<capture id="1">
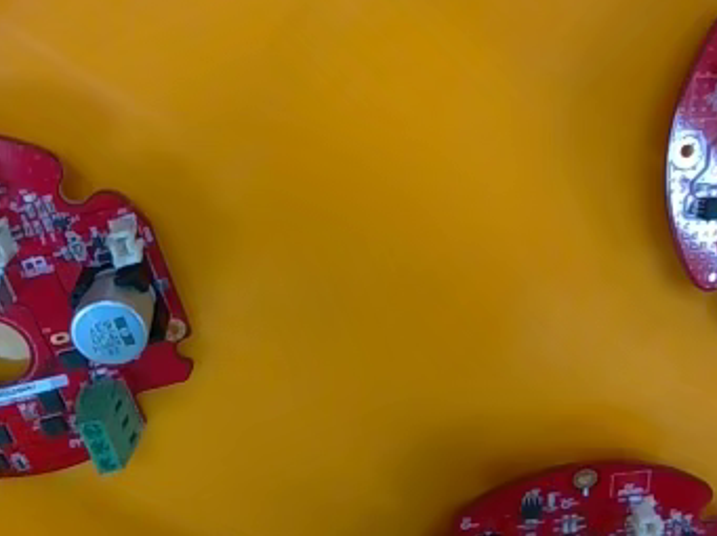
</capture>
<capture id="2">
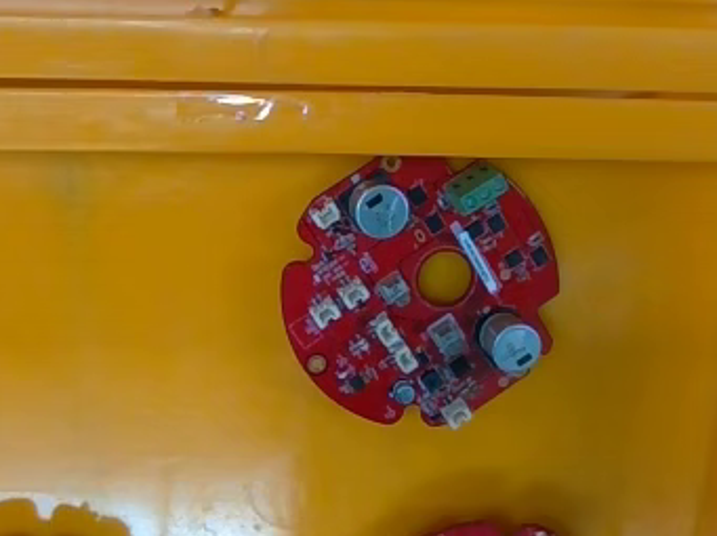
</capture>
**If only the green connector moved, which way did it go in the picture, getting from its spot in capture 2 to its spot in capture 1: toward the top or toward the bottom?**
toward the bottom

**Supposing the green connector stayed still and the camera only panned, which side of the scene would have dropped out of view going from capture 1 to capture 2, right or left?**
right

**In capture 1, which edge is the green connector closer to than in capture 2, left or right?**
left

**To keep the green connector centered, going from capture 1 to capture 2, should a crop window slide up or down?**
up

